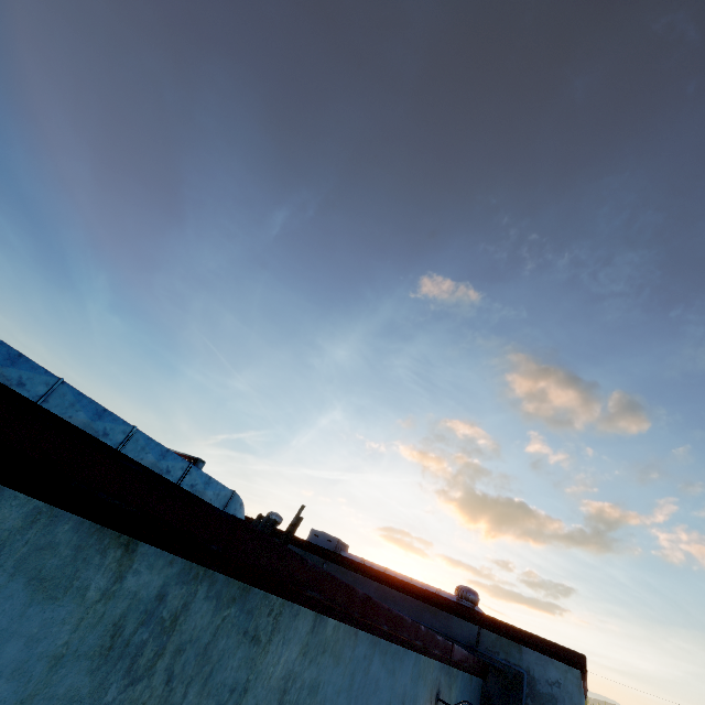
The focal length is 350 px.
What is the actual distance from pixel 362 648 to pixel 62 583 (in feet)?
9.47

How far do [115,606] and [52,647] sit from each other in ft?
0.72

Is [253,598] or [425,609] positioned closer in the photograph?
[253,598]

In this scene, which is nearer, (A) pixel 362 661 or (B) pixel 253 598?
(B) pixel 253 598

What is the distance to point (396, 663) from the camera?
3818 mm

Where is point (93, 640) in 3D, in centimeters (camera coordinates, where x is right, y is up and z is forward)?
(-109, -121, 149)

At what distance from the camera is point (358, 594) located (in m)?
3.03

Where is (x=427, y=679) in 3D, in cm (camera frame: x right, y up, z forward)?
(98, -425, 458)

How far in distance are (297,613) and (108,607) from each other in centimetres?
142

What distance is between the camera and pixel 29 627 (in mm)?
1315

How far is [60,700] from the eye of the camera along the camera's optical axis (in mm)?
1395

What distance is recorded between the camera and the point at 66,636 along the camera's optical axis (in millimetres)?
1410

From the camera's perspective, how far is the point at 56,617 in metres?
1.38

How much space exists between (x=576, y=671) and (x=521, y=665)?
94cm

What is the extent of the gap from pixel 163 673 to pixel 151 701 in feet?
0.35

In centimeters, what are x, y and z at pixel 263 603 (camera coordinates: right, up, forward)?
(-57, -161, 226)

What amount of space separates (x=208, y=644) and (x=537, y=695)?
25.7 feet

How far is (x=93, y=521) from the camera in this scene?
143 centimetres

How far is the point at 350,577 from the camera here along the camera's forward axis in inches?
365

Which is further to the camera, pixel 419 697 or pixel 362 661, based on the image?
pixel 419 697

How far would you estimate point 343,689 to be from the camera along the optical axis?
3002 mm

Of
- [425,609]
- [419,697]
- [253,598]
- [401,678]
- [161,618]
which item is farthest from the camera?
[425,609]

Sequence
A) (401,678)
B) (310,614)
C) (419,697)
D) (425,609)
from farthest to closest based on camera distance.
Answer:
(425,609)
(419,697)
(401,678)
(310,614)
